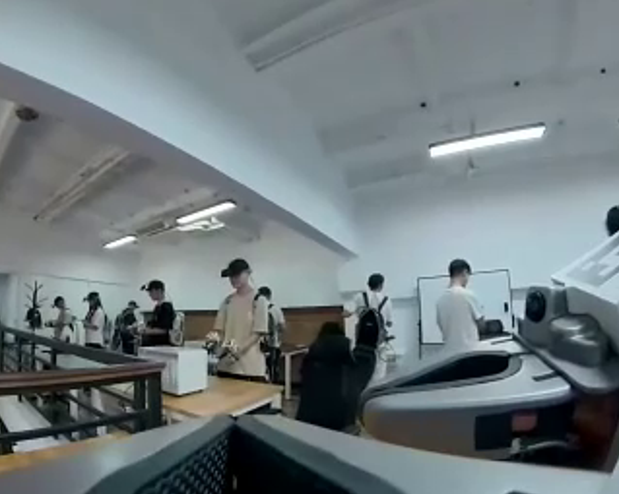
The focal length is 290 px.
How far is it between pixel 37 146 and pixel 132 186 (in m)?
1.56

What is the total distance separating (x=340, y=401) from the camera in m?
1.66

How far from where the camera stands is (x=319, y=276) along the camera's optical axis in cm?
475.9

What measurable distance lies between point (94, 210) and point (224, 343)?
431.9cm

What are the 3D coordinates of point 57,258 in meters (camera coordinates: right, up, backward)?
(-4.943, -0.138, -4.445)

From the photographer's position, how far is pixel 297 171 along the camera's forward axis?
286.1 centimetres

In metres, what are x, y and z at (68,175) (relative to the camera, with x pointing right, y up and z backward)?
(-3.648, 1.242, -3.550)

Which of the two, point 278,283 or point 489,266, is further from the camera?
point 278,283

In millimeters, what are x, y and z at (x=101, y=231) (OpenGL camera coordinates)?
(-4153, 401, -4986)

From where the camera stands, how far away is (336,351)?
5.898 feet

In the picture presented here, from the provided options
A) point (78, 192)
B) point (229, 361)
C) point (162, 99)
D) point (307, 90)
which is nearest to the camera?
point (162, 99)

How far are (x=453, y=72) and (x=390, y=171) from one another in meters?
1.68

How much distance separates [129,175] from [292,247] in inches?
112.77

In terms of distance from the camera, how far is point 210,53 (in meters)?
1.86

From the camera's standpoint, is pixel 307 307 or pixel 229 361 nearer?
pixel 229 361

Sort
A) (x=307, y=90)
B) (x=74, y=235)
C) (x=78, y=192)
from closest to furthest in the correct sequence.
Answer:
1. (x=307, y=90)
2. (x=78, y=192)
3. (x=74, y=235)

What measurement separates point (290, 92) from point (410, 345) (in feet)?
11.42

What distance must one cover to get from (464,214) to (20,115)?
5.07 m

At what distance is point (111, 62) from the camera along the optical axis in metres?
1.09

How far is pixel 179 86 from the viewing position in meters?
1.52

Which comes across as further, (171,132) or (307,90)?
(307,90)

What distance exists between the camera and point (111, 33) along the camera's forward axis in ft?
3.62

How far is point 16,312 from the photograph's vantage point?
3.61 metres
